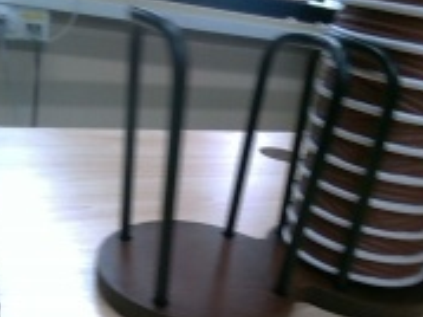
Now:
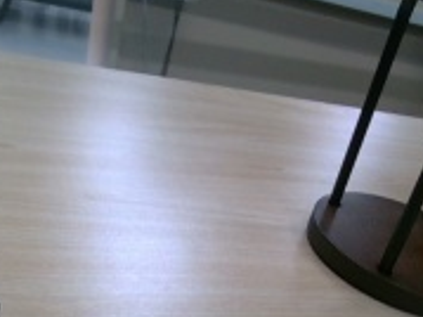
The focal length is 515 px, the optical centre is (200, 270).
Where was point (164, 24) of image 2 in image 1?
[26, 67]
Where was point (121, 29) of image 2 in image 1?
out of view
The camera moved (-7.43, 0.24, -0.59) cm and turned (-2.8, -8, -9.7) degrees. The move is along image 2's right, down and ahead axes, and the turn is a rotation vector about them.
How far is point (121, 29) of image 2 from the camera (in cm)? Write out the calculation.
Same point in image 1: out of view, so can't triangulate
Depth ≈ 143.1 cm
